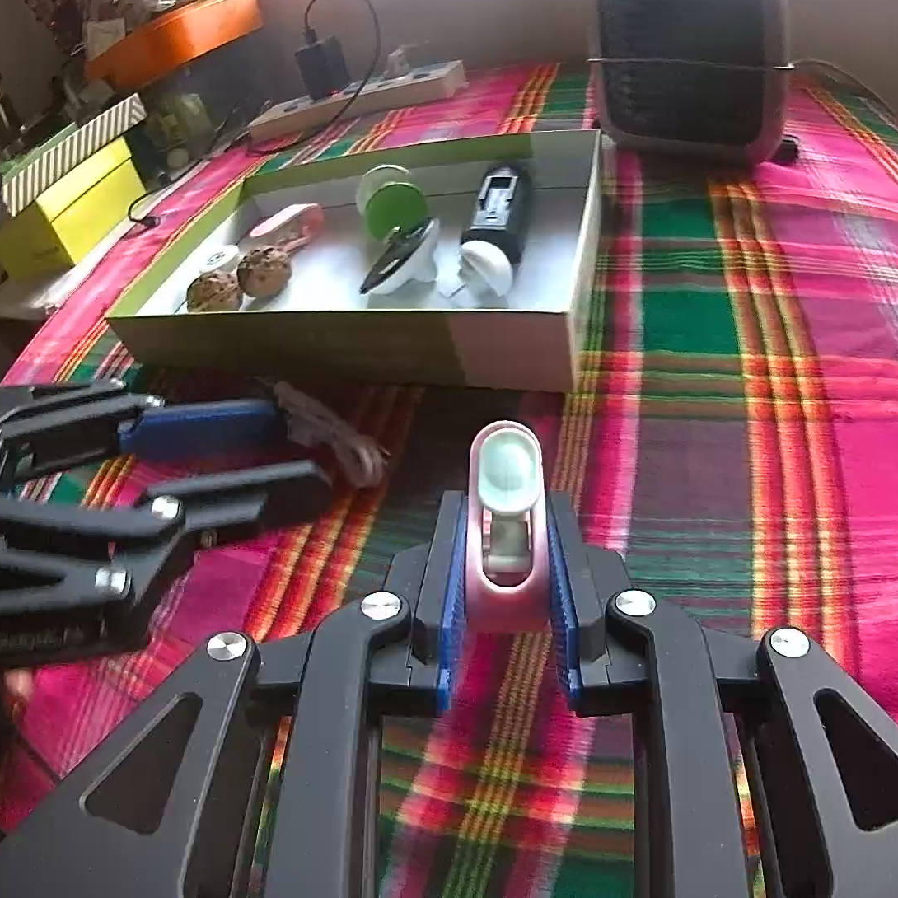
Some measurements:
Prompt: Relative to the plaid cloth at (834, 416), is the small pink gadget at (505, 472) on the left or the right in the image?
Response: Left

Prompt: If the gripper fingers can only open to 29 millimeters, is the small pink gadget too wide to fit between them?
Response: No

